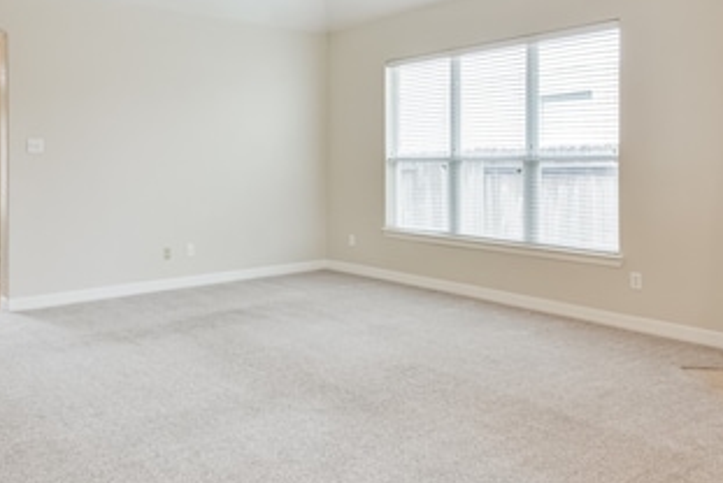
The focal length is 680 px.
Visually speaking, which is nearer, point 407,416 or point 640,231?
point 407,416

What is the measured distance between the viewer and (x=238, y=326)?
16.7 ft

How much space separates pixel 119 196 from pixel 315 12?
9.30 ft

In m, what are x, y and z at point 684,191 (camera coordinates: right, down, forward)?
(2.16, -0.36, 4.88)

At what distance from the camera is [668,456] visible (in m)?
3.10

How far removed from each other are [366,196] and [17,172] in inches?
137

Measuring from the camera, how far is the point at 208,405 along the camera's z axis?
3498 millimetres

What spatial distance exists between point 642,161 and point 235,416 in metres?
3.42

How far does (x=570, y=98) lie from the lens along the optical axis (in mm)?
5487

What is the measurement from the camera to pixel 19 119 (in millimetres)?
5311

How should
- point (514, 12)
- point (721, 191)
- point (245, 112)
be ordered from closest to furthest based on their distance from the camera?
1. point (721, 191)
2. point (514, 12)
3. point (245, 112)

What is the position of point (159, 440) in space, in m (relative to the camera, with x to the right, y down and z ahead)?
(-0.91, 0.87, 3.06)

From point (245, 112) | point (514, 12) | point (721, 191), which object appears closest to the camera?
point (721, 191)

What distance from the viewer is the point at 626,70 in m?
5.06

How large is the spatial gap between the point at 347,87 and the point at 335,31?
66 cm

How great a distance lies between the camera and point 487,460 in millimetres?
2968

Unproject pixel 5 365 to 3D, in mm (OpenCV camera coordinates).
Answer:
(-2173, 752, 4032)

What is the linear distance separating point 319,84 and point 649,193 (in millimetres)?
3802

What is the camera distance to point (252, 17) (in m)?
6.75

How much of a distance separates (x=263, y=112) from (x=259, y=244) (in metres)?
1.41

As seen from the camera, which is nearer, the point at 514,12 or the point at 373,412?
the point at 373,412

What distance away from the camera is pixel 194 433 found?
10.3ft
